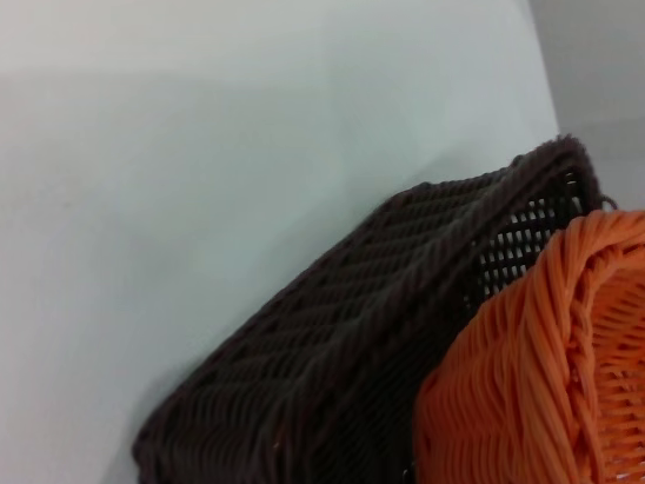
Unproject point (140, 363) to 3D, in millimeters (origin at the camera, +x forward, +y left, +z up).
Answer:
(273, 69, -46)

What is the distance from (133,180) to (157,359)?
0.069 m

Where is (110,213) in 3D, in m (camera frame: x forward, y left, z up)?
(0.265, 0.078, 0.010)

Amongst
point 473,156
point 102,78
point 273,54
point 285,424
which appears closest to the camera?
point 285,424

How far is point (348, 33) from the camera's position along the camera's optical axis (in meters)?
0.374

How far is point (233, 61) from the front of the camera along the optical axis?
0.312 m

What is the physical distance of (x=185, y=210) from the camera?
0.290 metres

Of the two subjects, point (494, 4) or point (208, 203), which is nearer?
point (208, 203)

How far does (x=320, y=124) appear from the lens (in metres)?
0.356

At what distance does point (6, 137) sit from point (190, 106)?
7.8cm

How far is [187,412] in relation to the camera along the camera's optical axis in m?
0.252

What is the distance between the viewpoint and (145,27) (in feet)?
0.911

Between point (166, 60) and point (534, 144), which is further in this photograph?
point (534, 144)

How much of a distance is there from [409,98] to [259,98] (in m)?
0.124

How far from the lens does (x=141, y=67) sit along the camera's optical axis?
0.905 feet

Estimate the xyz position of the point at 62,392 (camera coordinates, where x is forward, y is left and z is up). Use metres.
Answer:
(0.250, 0.089, -0.052)

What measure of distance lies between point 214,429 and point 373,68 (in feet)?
0.759

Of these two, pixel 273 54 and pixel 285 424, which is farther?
pixel 273 54

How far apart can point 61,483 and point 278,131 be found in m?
0.172

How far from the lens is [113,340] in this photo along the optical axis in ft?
0.868

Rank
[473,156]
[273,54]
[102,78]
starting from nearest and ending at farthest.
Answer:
1. [102,78]
2. [273,54]
3. [473,156]

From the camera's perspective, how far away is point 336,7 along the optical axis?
14.41 inches

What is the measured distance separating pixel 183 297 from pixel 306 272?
0.070 meters
